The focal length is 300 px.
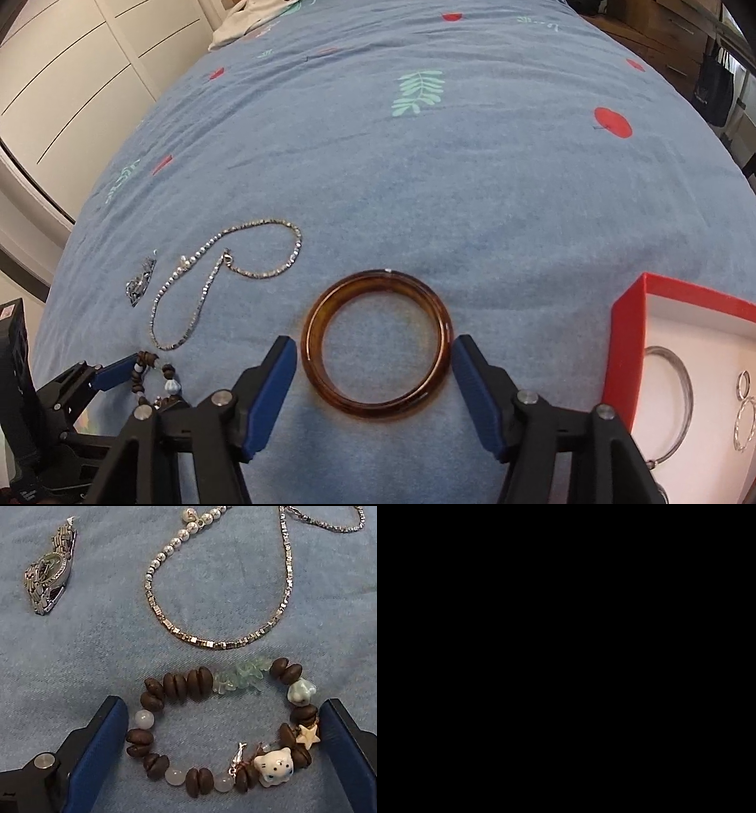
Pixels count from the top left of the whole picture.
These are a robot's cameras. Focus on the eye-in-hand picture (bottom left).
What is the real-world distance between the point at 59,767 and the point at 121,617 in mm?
67

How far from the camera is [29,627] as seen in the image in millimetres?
120

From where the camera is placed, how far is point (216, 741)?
0.108 metres

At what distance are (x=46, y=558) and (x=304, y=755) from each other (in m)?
0.148

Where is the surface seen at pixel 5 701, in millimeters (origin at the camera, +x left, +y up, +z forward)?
(79, -20, 109)

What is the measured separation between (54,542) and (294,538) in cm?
12.7

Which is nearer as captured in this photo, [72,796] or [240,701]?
[72,796]

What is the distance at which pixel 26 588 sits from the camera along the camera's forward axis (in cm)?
12.7

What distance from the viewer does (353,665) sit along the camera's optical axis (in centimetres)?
11.6

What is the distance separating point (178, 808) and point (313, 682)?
7.3 cm

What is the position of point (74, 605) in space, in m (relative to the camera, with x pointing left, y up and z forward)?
(0.052, 0.023, 0.125)

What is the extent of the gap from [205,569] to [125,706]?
70mm

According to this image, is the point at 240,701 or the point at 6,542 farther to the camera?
the point at 6,542

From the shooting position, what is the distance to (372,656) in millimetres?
117

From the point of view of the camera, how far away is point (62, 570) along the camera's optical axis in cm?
13.0

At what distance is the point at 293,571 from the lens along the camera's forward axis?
0.131 m

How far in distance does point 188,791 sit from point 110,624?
0.073m

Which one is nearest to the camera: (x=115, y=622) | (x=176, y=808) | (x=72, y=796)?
(x=72, y=796)

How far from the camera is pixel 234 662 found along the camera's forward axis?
0.116 metres

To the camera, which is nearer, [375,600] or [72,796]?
[72,796]

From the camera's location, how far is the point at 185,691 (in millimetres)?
110

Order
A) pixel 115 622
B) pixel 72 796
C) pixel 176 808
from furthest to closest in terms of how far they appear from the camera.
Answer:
1. pixel 115 622
2. pixel 176 808
3. pixel 72 796

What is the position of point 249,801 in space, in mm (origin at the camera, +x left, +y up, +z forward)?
(-22, -54, 102)
